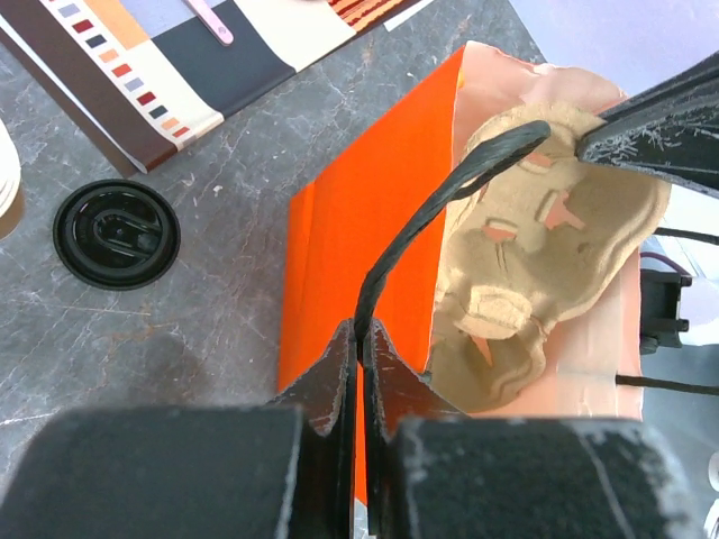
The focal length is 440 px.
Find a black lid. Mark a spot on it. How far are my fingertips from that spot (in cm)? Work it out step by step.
Where the fingertips would meet: at (360, 326), depth ≈ 14.9 cm
Black lid: at (116, 230), depth ≈ 33.7 cm
Ahead = object depth - fingertip depth = 33.7 - 14.9 = 18.8 cm
Right of the fingertips ≈ -19.0 cm
Down from the fingertips ≈ -5.0 cm
Distance = sqrt(ahead^2 + right^2 + down^2) = sqrt(18.8^2 + (-19.0)^2 + (-5.0)^2) = 27.2 cm
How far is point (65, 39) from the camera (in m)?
0.35
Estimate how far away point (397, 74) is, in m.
0.50
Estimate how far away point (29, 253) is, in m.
0.32
